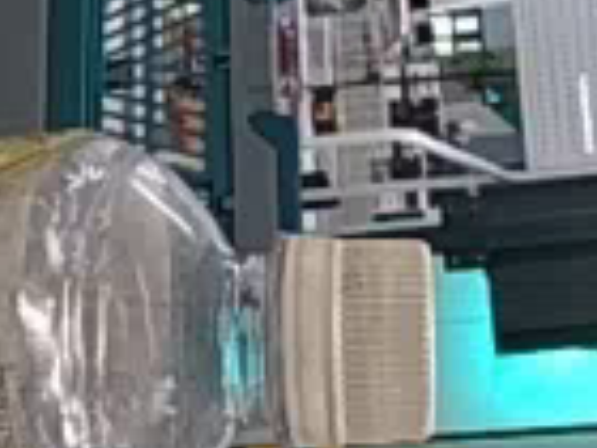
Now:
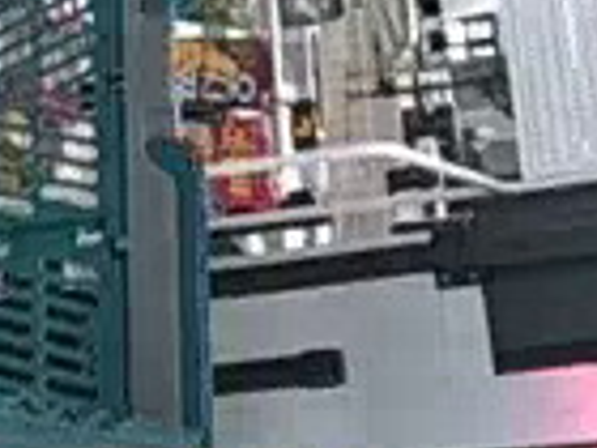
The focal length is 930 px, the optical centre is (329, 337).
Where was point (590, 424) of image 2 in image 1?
[578, 408]
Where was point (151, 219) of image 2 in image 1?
[255, 182]
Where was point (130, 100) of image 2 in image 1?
[234, 78]
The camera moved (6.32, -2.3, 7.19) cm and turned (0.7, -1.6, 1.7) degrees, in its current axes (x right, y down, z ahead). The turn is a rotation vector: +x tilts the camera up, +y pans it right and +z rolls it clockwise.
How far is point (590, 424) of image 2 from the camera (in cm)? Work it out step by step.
Match in image 1: (578, 408)
Lens distortion: small
With the camera's turn undone = (578, 408) rotated by (-0.7, 1.6, -1.7) degrees = (608, 412)
Parallax in x = 608 − 590 = 18 px
Pixels from centre = 608 − 329 = 279 px
Depth = (focal length × move right − pixels from centre × move ahead) ÷ parallax = (930 × 6.32 − 279 × 7.19) ÷ 18 = (5877.6 − 2006.01) ÷ 18 = 3871.59 ÷ 18 = 215.1 cm
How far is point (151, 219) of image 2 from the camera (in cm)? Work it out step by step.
Match in image 1: (255, 182)
Lens distortion: small
With the camera's turn undone = (255, 182) rotated by (-0.7, 1.6, -1.7) degrees = (277, 196)
Parallax in x = 277 − 151 = 126 px
Pixels from centre = 277 − 329 = -52 px
Depth = (focal length × move right − pixels from centre × move ahead) ÷ parallax = (930 × 6.32 − (-52) × 7.19) ÷ 126 = (5877.6 − (-373.88)) ÷ 126 = 6251.48 ÷ 126 = 49.6 cm
